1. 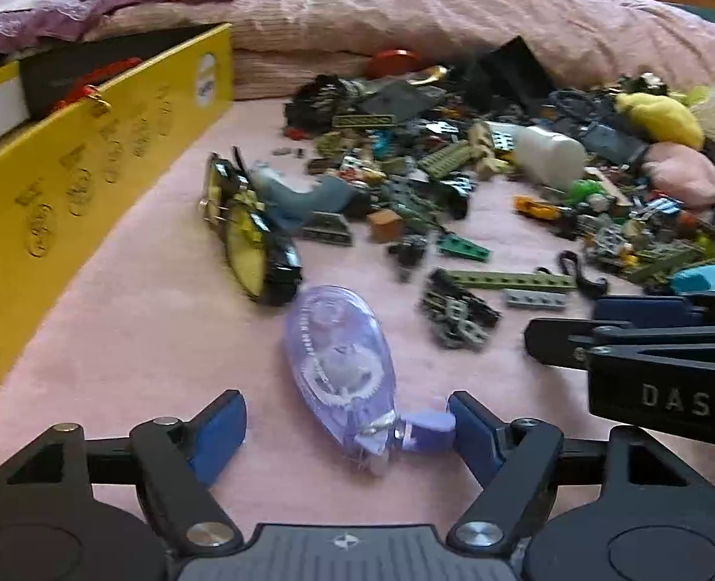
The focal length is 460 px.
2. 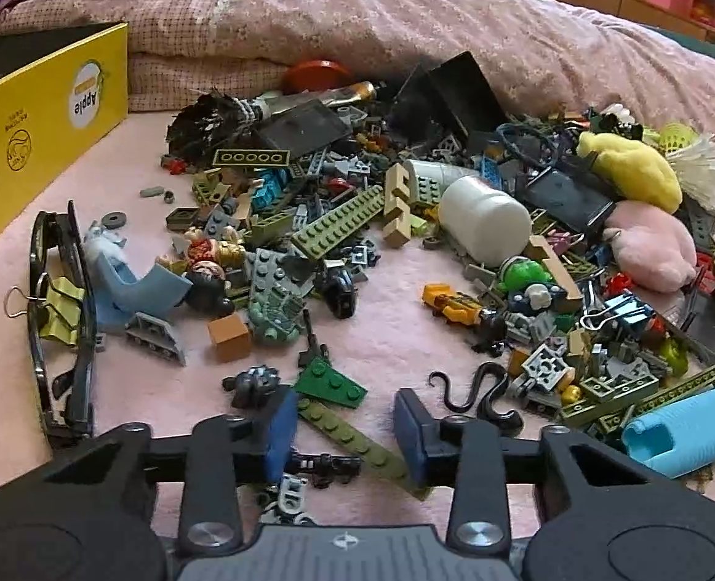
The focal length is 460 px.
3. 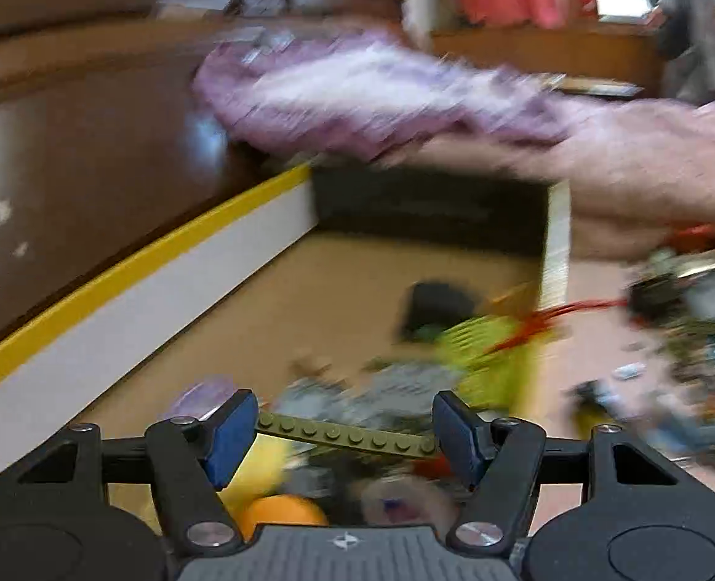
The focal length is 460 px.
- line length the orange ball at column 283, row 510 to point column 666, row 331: 35.0cm.
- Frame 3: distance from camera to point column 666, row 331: 34.1cm.
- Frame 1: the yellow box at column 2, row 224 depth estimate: 16.0cm.
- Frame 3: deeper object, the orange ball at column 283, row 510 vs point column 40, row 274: Point column 40, row 274.
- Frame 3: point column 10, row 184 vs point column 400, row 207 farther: Point column 400, row 207.
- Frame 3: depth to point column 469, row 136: 50.3cm.
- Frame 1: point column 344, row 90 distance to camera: 36.8cm.
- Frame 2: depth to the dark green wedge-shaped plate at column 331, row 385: 16.6cm.
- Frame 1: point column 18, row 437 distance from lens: 14.7cm.
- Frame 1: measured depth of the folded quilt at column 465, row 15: 47.1cm.
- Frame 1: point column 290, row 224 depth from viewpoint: 25.4cm.
